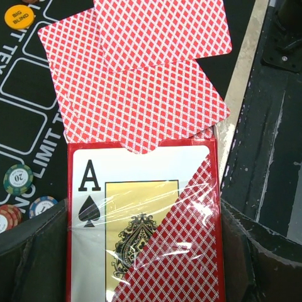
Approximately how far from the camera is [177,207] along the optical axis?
10.8 centimetres

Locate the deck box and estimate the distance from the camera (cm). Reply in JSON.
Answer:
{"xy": [97, 182], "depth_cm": 11.2}

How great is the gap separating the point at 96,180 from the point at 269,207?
0.355 meters

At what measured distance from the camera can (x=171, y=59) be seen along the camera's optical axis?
0.125 metres

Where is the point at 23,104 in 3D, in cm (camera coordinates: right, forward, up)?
(-20.2, 43.4, 7.4)

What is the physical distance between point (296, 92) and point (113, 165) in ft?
1.447

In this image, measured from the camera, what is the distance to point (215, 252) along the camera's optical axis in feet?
0.343

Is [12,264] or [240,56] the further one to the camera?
[240,56]

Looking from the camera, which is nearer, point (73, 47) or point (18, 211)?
point (73, 47)

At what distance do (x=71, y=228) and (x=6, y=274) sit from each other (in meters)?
0.045

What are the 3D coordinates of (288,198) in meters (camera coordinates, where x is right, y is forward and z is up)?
(0.209, 0.401, -0.072)

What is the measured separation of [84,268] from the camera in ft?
0.342

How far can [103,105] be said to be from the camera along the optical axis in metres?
0.120

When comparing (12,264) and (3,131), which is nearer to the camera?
(12,264)

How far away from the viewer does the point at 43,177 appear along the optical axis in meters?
0.404

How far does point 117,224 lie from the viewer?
107mm

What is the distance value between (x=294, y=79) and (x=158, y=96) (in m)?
0.428

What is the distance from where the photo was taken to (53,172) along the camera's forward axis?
0.407 meters
